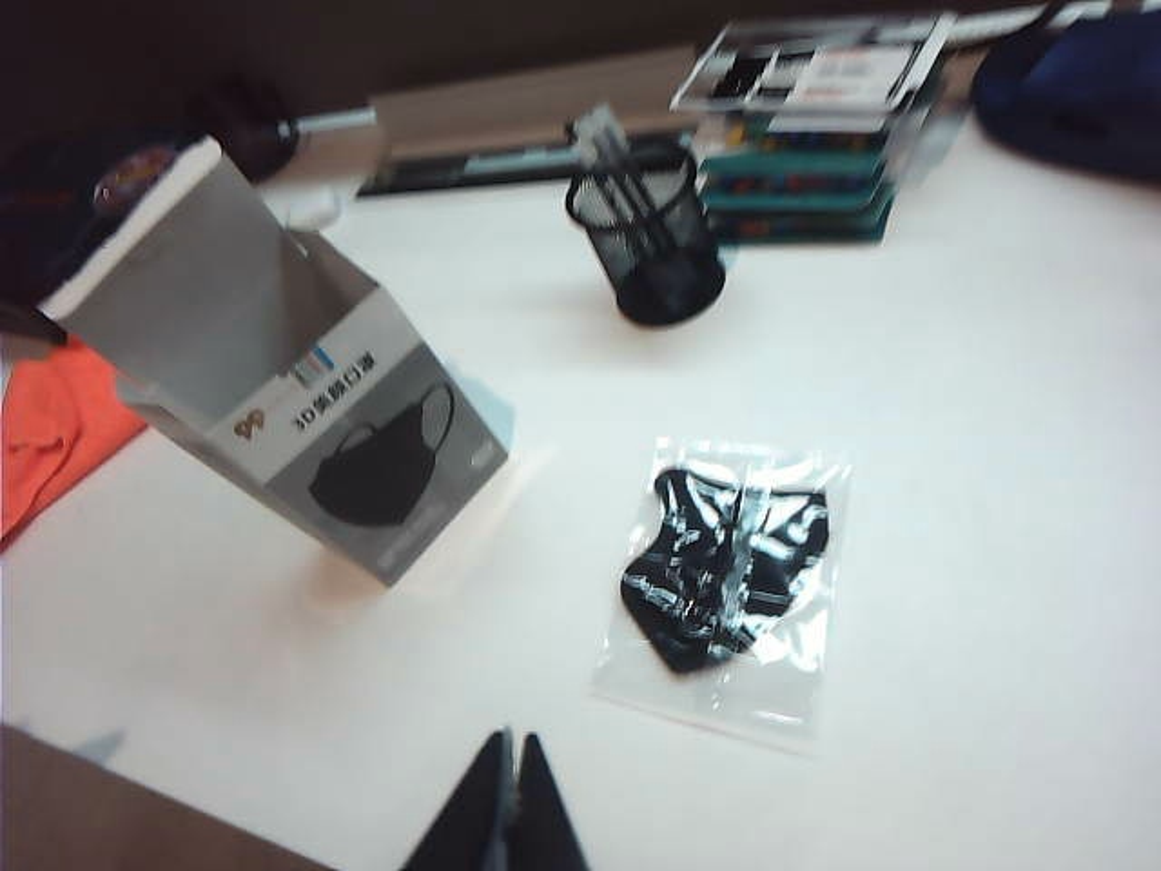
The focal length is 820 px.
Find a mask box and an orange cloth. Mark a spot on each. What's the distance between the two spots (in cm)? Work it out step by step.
Mask box: pixel (251, 343), depth ~ 49.2 cm
Orange cloth: pixel (66, 421), depth ~ 79.1 cm
Offset in the image plane ~ 30.1 cm
Depth offset = 79.1 - 49.2 = 29.9 cm
Total distance = sqrt(offset in the image plane**2 + depth offset**2) = sqrt(30.1**2 + 29.9**2) = 42.4 cm
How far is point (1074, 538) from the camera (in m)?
0.403
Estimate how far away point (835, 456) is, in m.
0.478
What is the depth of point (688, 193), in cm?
54.0
